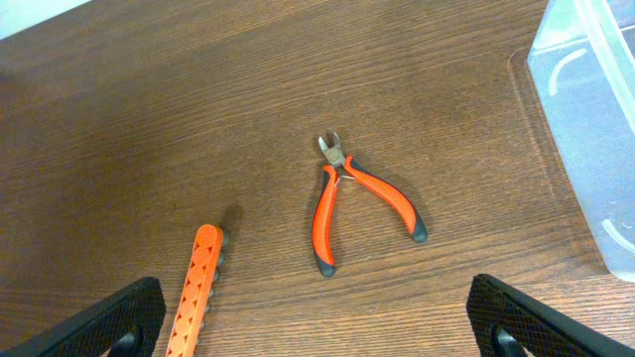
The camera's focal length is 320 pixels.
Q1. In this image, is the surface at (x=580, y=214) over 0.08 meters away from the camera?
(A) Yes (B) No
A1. A

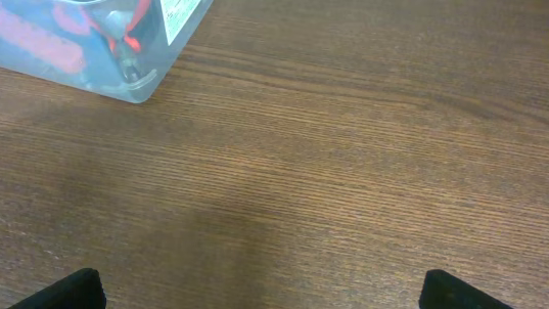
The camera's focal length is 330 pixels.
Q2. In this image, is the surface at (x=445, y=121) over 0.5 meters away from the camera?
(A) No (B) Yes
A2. A

